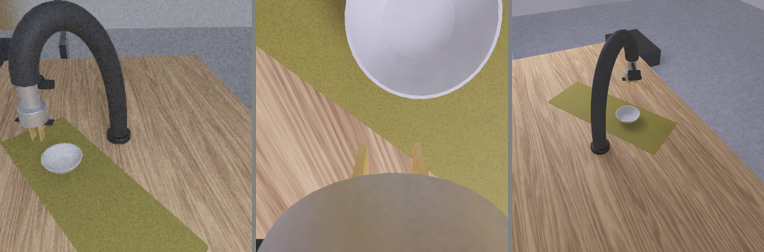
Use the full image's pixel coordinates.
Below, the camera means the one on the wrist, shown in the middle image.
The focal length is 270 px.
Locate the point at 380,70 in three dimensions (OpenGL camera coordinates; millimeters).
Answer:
(-1, 51, -242)

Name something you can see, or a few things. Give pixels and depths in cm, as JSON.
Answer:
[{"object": "bowl", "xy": [422, 42], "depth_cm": 25.2}]

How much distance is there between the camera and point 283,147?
1.008 ft

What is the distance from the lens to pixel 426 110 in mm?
284

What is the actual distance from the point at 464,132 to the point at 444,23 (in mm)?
120

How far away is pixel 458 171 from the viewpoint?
12.42 inches

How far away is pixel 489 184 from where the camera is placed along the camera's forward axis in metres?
0.323

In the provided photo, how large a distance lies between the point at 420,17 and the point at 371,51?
0.055 meters

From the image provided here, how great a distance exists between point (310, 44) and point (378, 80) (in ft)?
0.265

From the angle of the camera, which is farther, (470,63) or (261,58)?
(261,58)

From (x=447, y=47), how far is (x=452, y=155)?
0.124 m

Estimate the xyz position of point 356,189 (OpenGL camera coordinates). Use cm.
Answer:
(-0.5, -1.3, -5.3)

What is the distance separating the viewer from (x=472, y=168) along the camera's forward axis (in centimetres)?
31.3

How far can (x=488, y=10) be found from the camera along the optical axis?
21.7 centimetres

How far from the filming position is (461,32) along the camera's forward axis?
0.795 ft

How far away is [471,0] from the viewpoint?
0.226m

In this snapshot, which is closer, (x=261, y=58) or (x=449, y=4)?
(x=449, y=4)
